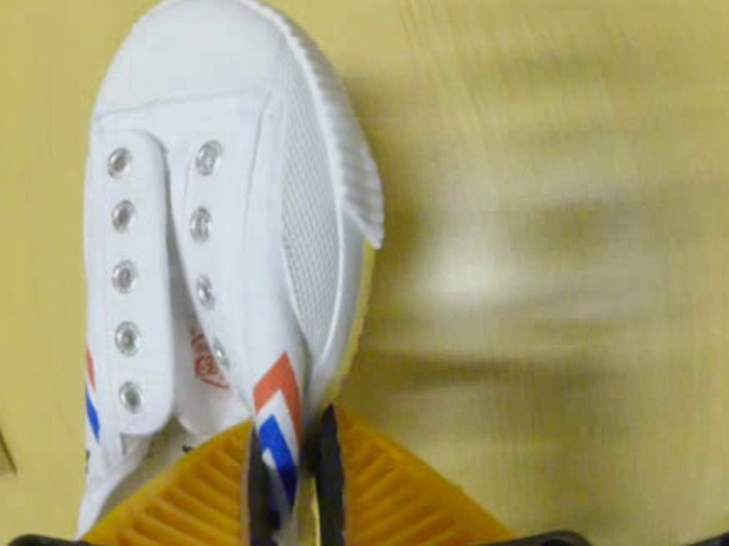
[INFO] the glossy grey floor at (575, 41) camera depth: Can't see any glossy grey floor.
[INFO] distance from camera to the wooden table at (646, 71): 20.8 centimeters.
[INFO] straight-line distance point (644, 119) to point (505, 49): 7.6 centimeters.
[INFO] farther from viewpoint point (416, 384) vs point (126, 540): Point (416, 384).
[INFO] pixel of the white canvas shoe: (223, 221)
